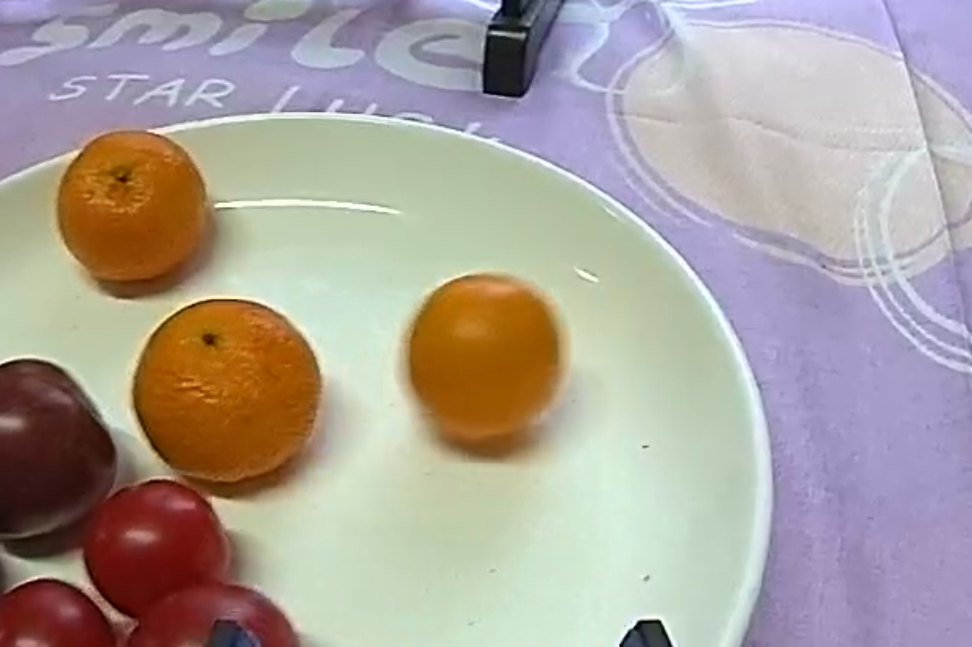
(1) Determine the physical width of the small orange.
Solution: Best guess: 3.6 centimetres.
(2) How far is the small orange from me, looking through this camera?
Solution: That's 20.9 centimetres.
